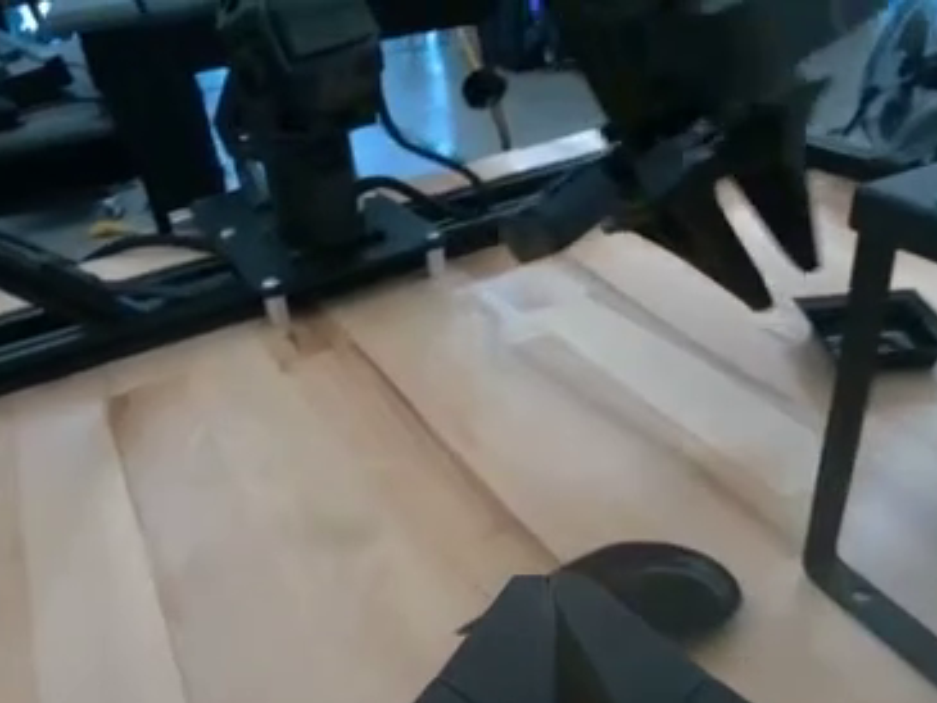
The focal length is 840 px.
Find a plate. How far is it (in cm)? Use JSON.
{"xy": [658, 588], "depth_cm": 28.2}
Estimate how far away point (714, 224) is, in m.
0.34
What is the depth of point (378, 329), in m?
0.48
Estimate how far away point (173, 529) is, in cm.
35.1
